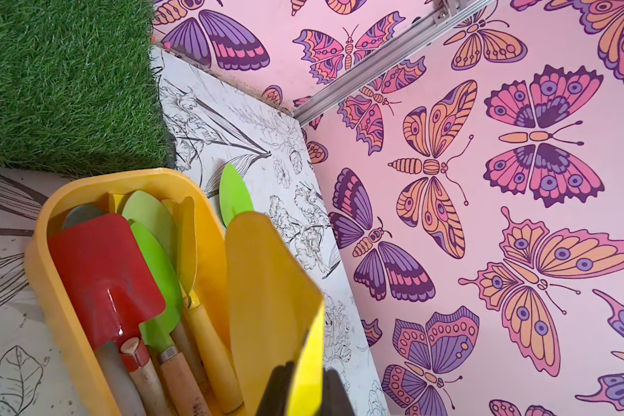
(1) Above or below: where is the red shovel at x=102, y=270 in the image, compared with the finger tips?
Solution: Above
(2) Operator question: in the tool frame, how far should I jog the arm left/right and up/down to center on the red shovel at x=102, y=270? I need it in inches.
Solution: Left: 6.2 inches and down: 2.7 inches
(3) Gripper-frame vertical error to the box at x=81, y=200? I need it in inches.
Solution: Down: 1.3 inches
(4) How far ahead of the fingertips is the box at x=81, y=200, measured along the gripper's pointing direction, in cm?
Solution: Approx. 18.1 centimetres
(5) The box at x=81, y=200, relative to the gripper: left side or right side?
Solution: Left
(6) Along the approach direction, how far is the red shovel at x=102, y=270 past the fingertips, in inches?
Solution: Approx. 5.5 inches
